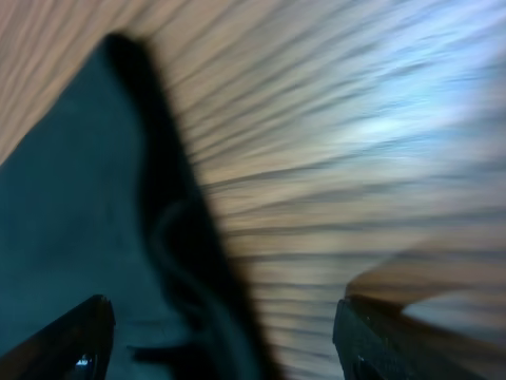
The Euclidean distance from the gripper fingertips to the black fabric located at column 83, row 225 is 4 inches.
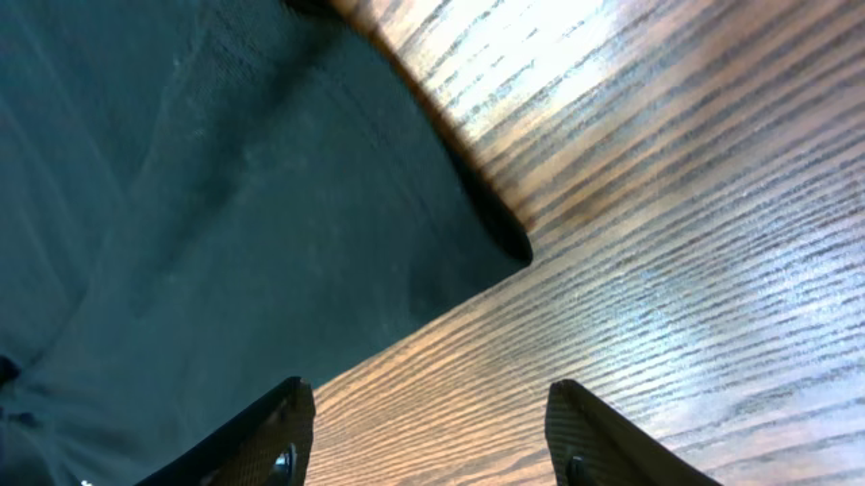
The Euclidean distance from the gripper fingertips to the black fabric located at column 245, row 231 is 4 inches.
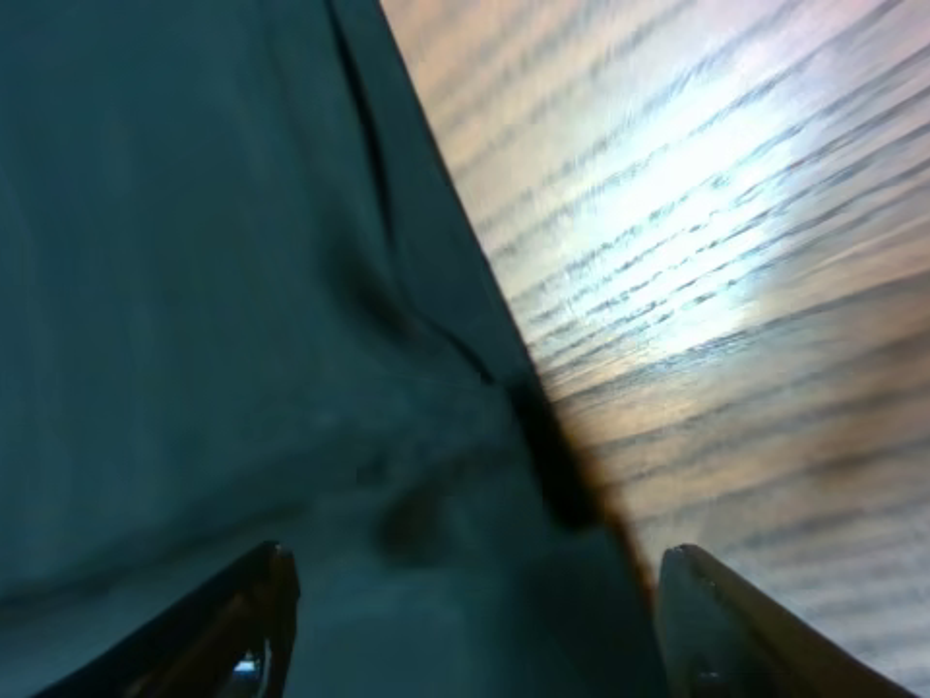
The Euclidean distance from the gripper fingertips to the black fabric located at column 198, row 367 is 5 inches.
